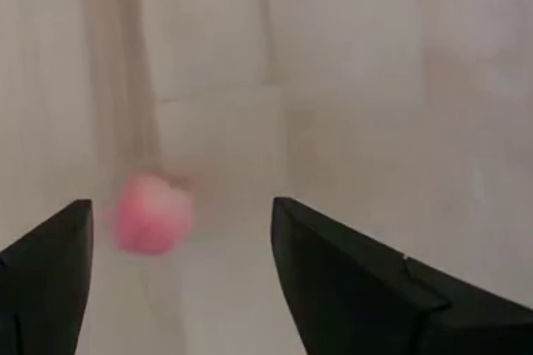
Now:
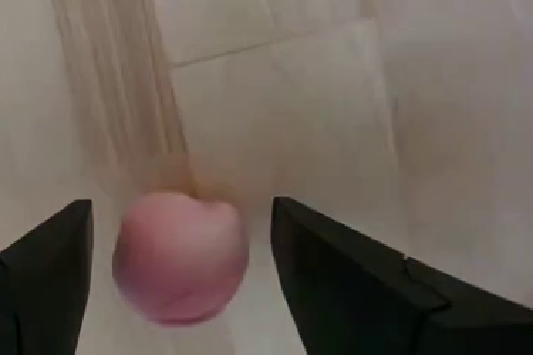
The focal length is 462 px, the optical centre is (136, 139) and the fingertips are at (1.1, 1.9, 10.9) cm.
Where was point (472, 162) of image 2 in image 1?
[333, 172]
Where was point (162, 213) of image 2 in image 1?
[144, 188]
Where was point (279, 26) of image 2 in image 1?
[223, 82]
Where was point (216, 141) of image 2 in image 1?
[180, 149]
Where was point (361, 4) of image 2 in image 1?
[271, 75]
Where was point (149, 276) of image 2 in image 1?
[132, 226]
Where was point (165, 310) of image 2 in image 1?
[139, 246]
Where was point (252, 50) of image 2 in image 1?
[207, 95]
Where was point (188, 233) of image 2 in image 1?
[160, 202]
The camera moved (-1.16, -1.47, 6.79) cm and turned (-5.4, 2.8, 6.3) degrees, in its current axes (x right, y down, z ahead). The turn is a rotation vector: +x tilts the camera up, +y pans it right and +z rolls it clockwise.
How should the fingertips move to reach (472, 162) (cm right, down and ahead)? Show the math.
Match in image 1: (333, 172)
Lens distortion: small
With the camera's turn undone = (333, 172) rotated by (5.4, -2.8, -6.3) degrees = (307, 108)
Disparity in x = 307 − 472 = -165 px
Pixels from centre = 307 − 136 = 171 px
Depth = (focal length × move right − pixels from centre × move ahead) / disparity = (462 × (-1.16) − 171 × 6.79) / (-165) = (-535.92 − 1161.09) / (-165) = -1697.01 / (-165) = 10.3 cm
Right of the camera = (x − centre x) × depth / focal length = (472 − 136) × 10.3 / 462 = 7.5 cm
Down from the camera = (y − centre y) × depth / focal length = (162 − 139) × 10.3 / 462 = 0.5 cm
Offset = (right, down, depth) − fingertips = (7.5, 0.5, 10.3) − (1.1, 1.9, 10.9) = (6.4, -1.4, -0.6) cm
Would closing now pinch that exact spot? no
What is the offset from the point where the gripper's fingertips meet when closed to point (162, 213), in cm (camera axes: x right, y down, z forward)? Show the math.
Match in image 1: (144, 188)
Lens distortion: small
With the camera's turn undone = (144, 188) rotated by (5.4, -2.8, -6.3) degrees = (124, 144)
Disparity in y = 144 − 213 = -69 px
Pixels from centre = 144 − 139 = 5 px
Depth = (focal length × move down − pixels from centre × move ahead) / disparity = (462 × (-1.47) − 5 × 6.79) / (-69) = (-679.14 − 33.95) / (-69) = -713.09 / (-69) = 10.3 cm
Right of the camera = (x − centre x) × depth / focal length = (162 − 136) × 10.3 / 462 = 0.6 cm
Down from the camera = (y − centre y) × depth / focal length = (213 − 139) × 10.3 / 462 = 1.6 cm
Offset = (right, down, depth) − fingertips = (0.6, 1.6, 10.3) − (1.1, 1.9, 10.9) = (-0.5, -0.3, -0.6) cm
Would closing now pinch that exact spot? yes
